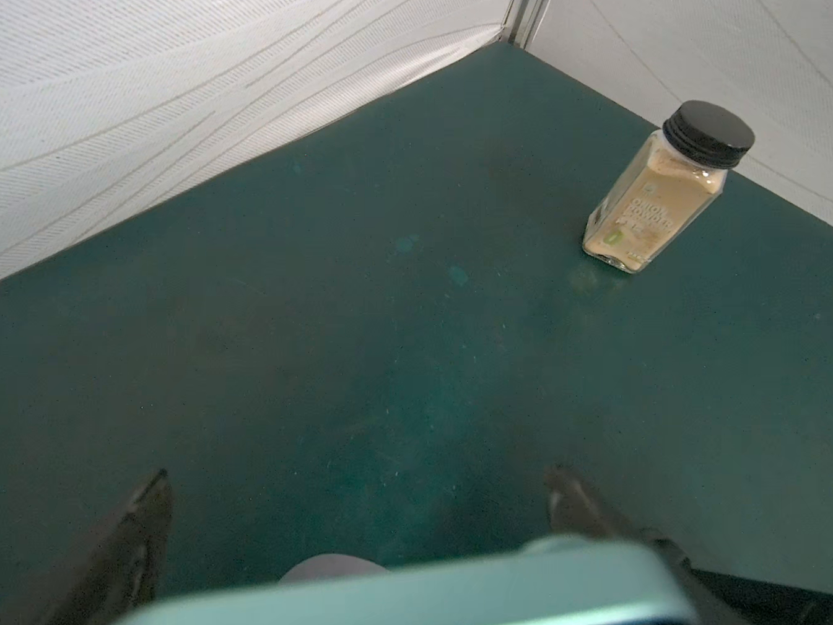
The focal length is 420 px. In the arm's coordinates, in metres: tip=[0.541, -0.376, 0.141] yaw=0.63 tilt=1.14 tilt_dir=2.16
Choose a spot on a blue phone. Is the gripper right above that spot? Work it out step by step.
Blue phone: pixel (413, 601)
Where the gripper would land: (330, 557)
Offset right in the picture ≈ 0.002 m
Offset up in the picture ≈ -0.019 m
Picture right, in the arm's axes = (cos(yaw), sin(yaw)) = (cos(0.63), sin(0.63)) = (0.808, 0.589)
Picture up, in the arm's axes = (-sin(yaw), cos(yaw)) = (-0.589, 0.808)
Move = offset right × picture right + offset up × picture up = 0.002 × (0.808, 0.589) + (-0.019) × (-0.589, 0.808) = (0.013, -0.014) m
Goal = tip + move = (0.541, -0.376) + (0.013, -0.014) = (0.554, -0.390) m
Length of the move = √(0.013² + (-0.014)²) = 0.019 m
Lined up (within 0.02 m)? 0.019 < 0.02, so yes
